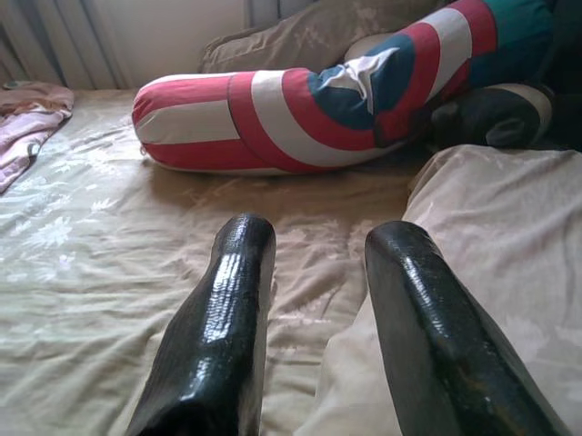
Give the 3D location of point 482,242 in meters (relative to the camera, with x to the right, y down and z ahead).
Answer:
(0.215, 0.027, 0.419)

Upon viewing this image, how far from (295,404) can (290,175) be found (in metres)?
0.482

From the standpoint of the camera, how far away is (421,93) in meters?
0.679

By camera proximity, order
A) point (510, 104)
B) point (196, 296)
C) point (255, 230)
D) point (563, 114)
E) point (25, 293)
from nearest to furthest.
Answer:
point (196, 296) < point (255, 230) < point (25, 293) < point (510, 104) < point (563, 114)

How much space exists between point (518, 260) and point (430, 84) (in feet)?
1.355

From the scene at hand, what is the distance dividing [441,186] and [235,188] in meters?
0.399

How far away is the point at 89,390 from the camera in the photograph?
1.325ft

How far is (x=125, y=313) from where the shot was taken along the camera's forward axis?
0.494 m

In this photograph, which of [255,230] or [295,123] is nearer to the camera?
[255,230]

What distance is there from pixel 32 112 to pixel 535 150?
1266mm

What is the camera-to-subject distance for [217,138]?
70.5 centimetres

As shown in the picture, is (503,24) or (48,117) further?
(48,117)

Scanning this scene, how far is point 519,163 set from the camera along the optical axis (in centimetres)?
56.0

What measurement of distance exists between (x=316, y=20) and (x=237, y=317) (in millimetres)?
1268

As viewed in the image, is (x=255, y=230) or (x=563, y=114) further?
(x=563, y=114)

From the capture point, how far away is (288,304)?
497 millimetres

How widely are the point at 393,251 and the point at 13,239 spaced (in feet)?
2.511

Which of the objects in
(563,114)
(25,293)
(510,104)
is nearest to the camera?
(25,293)

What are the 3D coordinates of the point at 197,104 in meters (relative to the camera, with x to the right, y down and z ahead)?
(-0.191, -0.222, 0.703)

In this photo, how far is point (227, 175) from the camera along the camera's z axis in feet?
2.586

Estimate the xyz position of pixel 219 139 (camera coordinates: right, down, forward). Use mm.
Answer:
(-149, -153, 706)

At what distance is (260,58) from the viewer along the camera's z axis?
1.187 metres

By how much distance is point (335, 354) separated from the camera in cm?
34.2
